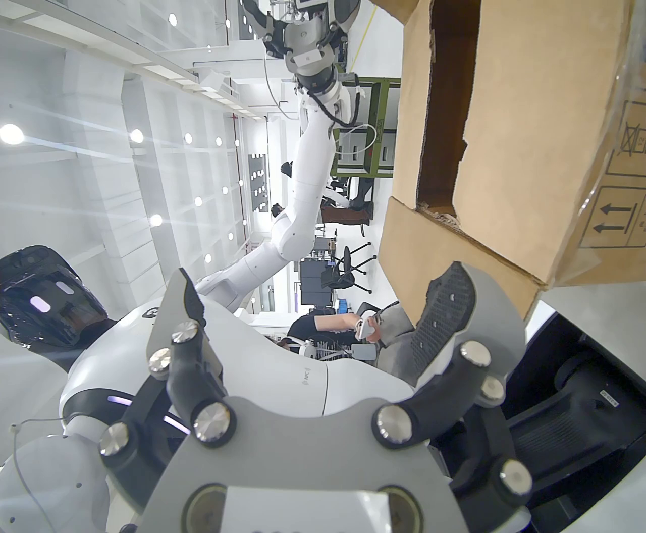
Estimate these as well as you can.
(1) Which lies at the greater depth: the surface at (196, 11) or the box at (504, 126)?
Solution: the surface at (196, 11)
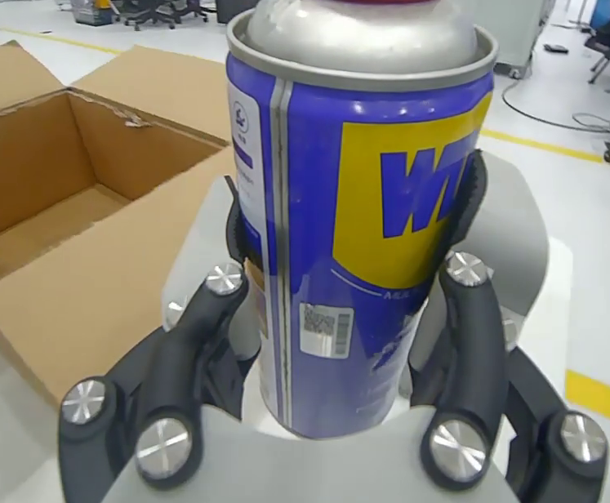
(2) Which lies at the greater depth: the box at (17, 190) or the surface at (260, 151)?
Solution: the box at (17, 190)
